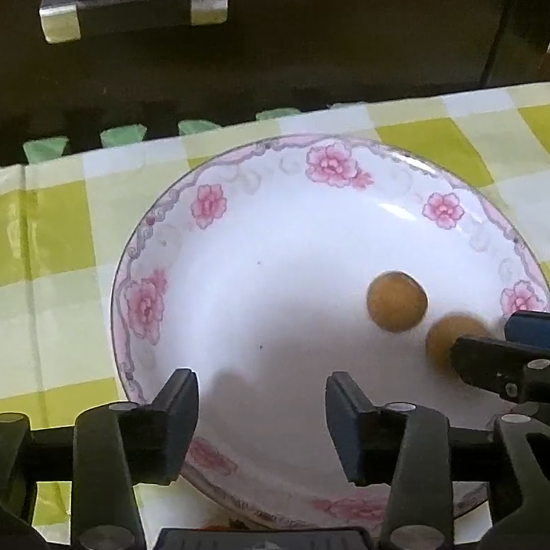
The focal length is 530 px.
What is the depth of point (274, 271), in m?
0.236
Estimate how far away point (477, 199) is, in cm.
23.5
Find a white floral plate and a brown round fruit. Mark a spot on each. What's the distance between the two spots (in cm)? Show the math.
White floral plate: at (240, 280), depth ≈ 23.1 cm
Brown round fruit: at (397, 299), depth ≈ 22.5 cm
Difference across the image ≈ 6.9 cm
Depth difference = 23.1 - 22.5 = 0.6 cm
Straight-line distance = √(difference across the image² + depth difference²) = √(6.9² + 0.6²) = 6.9 cm
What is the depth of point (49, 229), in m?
0.247
